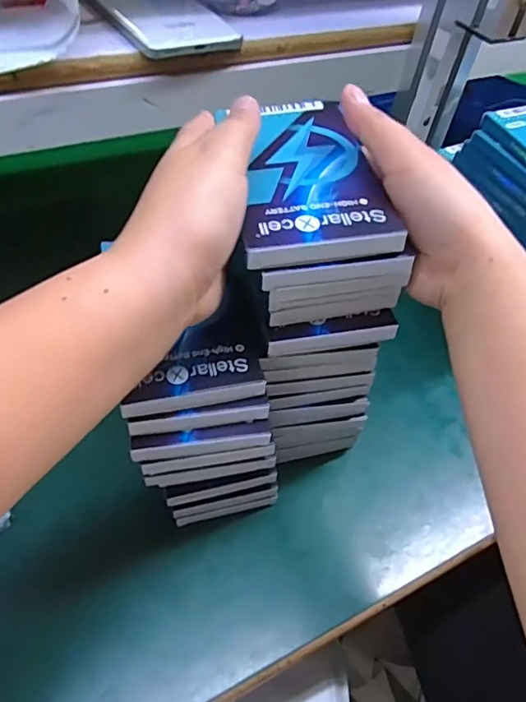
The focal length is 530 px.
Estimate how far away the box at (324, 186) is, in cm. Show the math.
Opposite edges: (323, 101), (323, 264)
Physical size ≈ 8.8 cm
Apparent size = 264 - 101 = 163 px
Depth = focal length * physical size / apparent size = 530 * 8.8 / 163 = 28.6 cm
